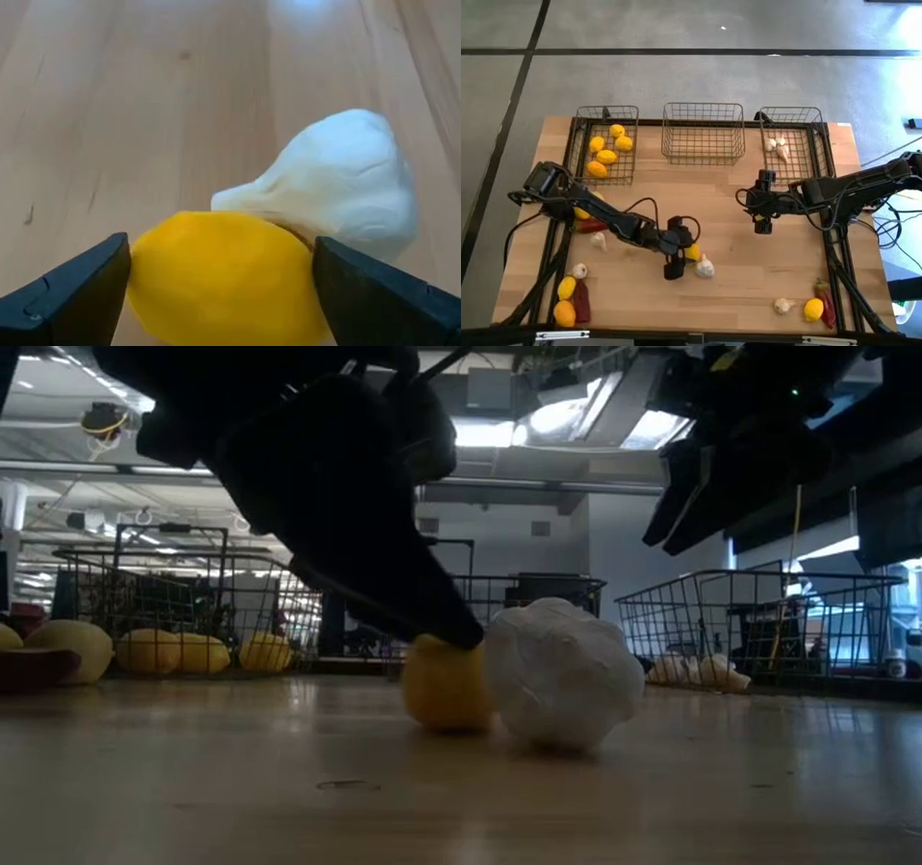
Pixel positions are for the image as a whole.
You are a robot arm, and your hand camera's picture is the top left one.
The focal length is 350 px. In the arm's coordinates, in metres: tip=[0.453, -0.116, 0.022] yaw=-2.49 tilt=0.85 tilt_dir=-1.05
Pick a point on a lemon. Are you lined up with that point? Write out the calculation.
Lemon: at (222, 286)
Where the gripper would land if lowered vertically: (212, 252)
Offset right in the image: about 0.001 m
Offset up in the image: about -0.012 m
Image right, in the arm's axes = (cos(yaw), sin(yaw)) = (cos(-2.49), sin(-2.49)) = (-0.795, -0.606)
Image up, in the arm's axes = (-sin(yaw), cos(yaw)) = (0.606, -0.795)
Move = offset right * image right + offset up * image up = 0.001 * (-0.795, -0.606) + (-0.012) * (0.606, -0.795) = (-0.008, 0.009) m
Goal = tip + move = (0.453, -0.116) + (-0.008, 0.009) = (0.445, -0.107) m
Length of the move = sqrt((-0.008)^2 + 0.009^2) = 0.012 m
Lined up (within 0.02 m)? 0.012 < 0.02, so yes
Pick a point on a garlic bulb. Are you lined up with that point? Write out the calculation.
Garlic bulb: at (331, 198)
Where the gripper would land if lowered vertically: (212, 252)
Offset right in the image: about 0.038 m
Offset up in the image: about 0.015 m
Image right, in the arm's axes = (cos(yaw), sin(yaw)) = (cos(-2.49), sin(-2.49)) = (-0.795, -0.606)
Image up, in the arm's axes = (-sin(yaw), cos(yaw)) = (0.606, -0.795)
Move = offset right * image right + offset up * image up = 0.038 * (-0.795, -0.606) + 0.015 * (0.606, -0.795) = (-0.021, -0.035) m
Goal = tip + move = (0.453, -0.116) + (-0.021, -0.035) = (0.432, -0.151) m
Length of the move = sqrt((-0.021)^2 + (-0.035)^2) = 0.041 m
Lined up (within 0.02 m)? 0.041 >= 0.02, so no
